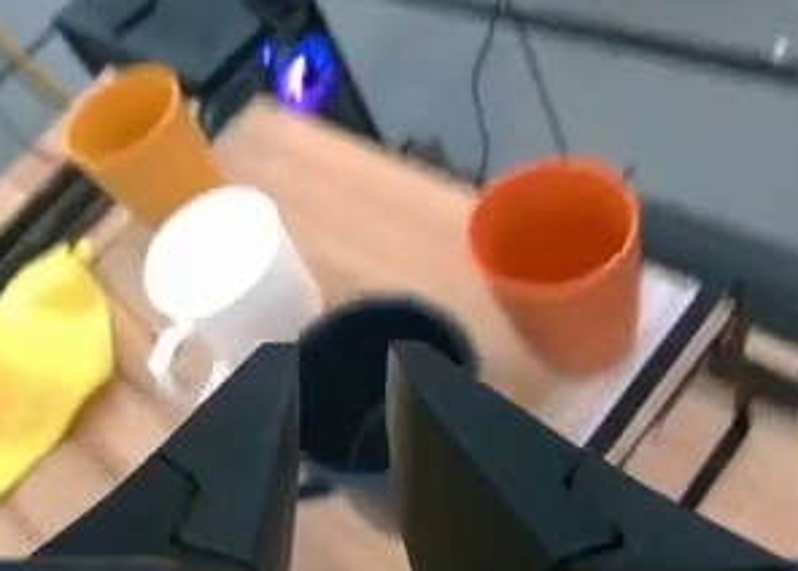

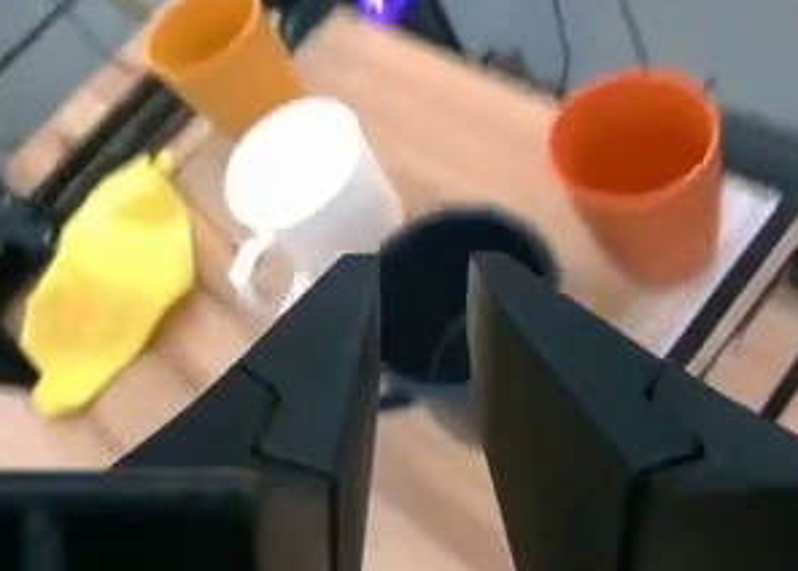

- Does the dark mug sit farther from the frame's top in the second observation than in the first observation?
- no
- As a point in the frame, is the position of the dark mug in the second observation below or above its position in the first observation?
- above
